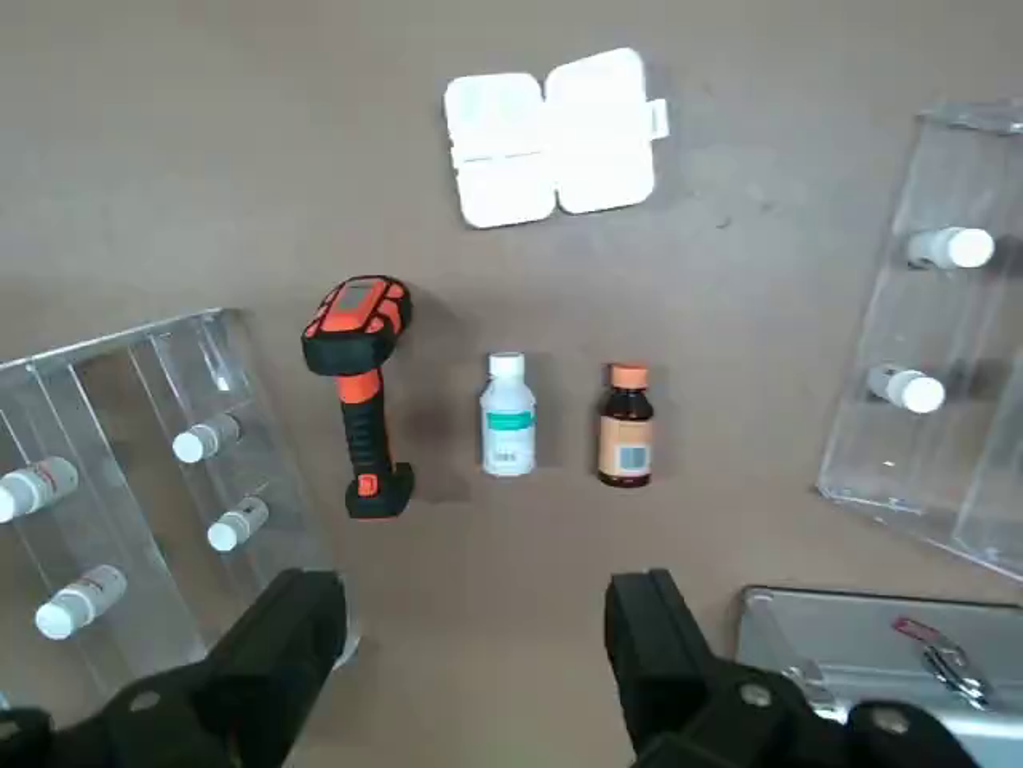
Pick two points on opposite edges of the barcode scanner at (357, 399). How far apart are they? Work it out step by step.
True size ≈ 19.7 cm
Edges: (356, 277), (359, 517)
Apparent size = sqrt((359 - 356)^2 + (517 - 277)^2) = 240 px
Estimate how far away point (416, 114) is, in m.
0.494
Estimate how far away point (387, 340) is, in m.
0.468
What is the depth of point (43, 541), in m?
0.499
